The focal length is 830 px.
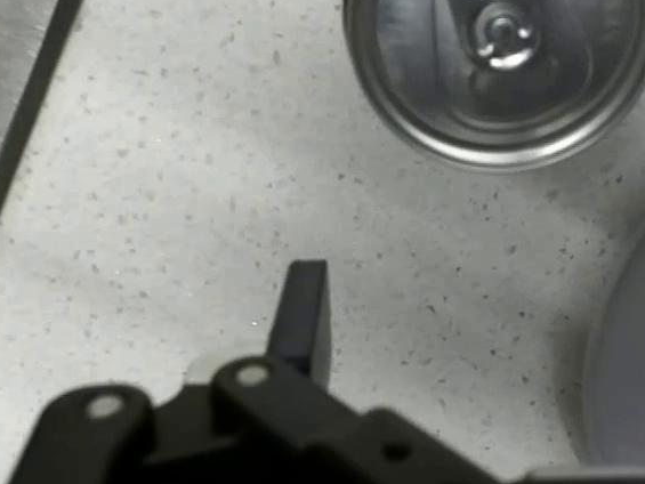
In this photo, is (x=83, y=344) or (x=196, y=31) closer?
(x=196, y=31)

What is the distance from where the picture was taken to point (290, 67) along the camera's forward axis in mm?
257

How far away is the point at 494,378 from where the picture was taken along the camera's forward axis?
0.31 m

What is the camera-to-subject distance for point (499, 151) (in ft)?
0.50

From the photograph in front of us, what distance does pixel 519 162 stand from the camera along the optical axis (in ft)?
0.49

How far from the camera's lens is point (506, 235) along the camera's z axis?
27.7cm

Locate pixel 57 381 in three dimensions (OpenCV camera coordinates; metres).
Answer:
(-0.101, 0.053, 0.335)

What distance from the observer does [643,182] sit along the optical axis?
0.26m

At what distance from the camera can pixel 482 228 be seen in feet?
0.91

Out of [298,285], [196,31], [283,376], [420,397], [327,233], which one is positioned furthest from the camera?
[420,397]

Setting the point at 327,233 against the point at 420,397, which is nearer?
the point at 327,233

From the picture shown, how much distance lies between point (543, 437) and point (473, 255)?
0.09 m

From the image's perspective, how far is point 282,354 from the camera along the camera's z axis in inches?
4.92

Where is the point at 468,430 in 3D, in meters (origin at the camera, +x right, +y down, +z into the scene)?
(0.057, 0.073, 0.323)

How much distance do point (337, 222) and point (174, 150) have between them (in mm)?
59

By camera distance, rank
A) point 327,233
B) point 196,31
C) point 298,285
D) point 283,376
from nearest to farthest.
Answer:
point 283,376, point 298,285, point 196,31, point 327,233

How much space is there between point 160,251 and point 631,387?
175mm

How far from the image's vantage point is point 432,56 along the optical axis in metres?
0.14

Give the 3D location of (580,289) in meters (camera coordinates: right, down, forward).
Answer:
(0.090, 0.017, 0.285)

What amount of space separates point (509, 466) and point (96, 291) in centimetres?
17.2

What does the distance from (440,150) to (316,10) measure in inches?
4.32

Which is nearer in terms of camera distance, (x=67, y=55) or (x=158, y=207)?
(x=67, y=55)

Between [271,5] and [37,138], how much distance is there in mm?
92
